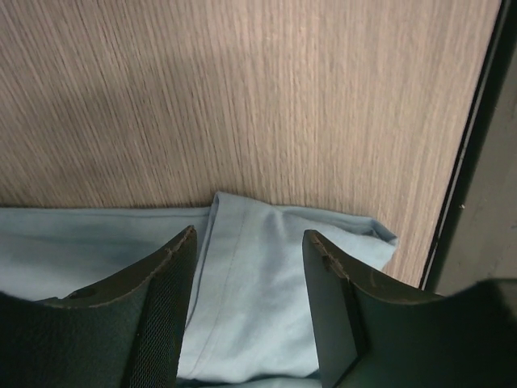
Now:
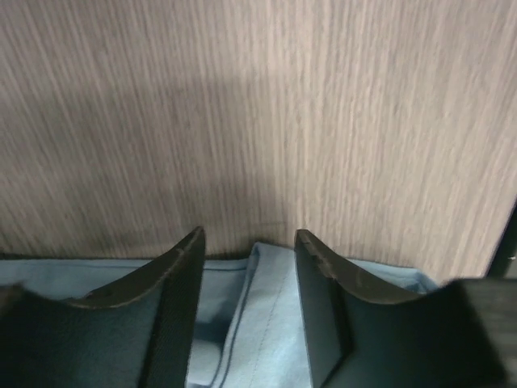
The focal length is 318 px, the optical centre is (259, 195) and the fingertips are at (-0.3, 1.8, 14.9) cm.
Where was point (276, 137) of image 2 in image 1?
[224, 94]
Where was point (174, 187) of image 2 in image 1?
[137, 141]
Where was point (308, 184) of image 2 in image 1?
[258, 137]
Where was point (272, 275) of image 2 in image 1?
[232, 219]
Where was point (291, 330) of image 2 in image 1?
[254, 271]
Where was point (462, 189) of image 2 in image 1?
[405, 140]
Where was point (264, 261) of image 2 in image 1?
[224, 207]
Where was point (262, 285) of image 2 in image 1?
[223, 228]
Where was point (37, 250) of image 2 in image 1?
[25, 201]
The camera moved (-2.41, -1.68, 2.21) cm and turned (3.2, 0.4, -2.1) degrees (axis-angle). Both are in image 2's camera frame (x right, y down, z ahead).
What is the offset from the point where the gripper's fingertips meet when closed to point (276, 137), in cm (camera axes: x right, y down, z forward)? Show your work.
In image 1: (224, 94)
Lens distortion: small
Corrected for the turn = (224, 94) rotated by (-3.2, -0.4, 2.1) degrees = (226, 112)
Shift in x = 226 - 276 = -50 px
Pixels from centre = 226 - 259 = -33 px
Depth = (focal length · move right - pixels from centre · move ahead) / shift = (318 · (-2.41) - (-33) · 2.21) / (-50) = (-766.38 - (-72.93)) / (-50) = -693.45 / (-50) = 13.9 cm
Right of the camera = (x - centre x) · depth / focal length = (276 - 259) · 13.9 / 318 = 0.7 cm
Down from the camera = (y - centre y) · depth / focal length = (137 - 195) · 13.9 / 318 = -2.5 cm
Offset = (right, down, depth) - fingertips = (0.7, -2.5, 13.9) - (-0.3, 1.8, 14.9) = (1.0, -4.3, -1.0) cm
Between the fingers? no
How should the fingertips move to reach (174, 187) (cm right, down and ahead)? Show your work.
In image 1: (137, 141)
Lens distortion: small
Corrected for the turn = (137, 141) rotated by (-3.2, -0.4, 2.1) degrees = (137, 155)
Shift in x = 137 - 174 = -37 px
Pixels from centre = 137 - 259 = -122 px
Depth = (focal length · move right - pixels from centre · move ahead) / shift = (318 · (-2.41) - (-122) · 2.21) / (-37) = (-766.38 - (-269.62)) / (-37) = -496.76 / (-37) = 13.4 cm
Right of the camera = (x - centre x) · depth / focal length = (174 - 259) · 13.4 / 318 = -3.6 cm
Down from the camera = (y - centre y) · depth / focal length = (187 - 195) · 13.4 / 318 = -0.3 cm
Offset = (right, down, depth) - fingertips = (-3.6, -0.3, 13.4) - (-0.3, 1.8, 14.9) = (-3.3, -2.1, -1.5) cm
Between the fingers? no
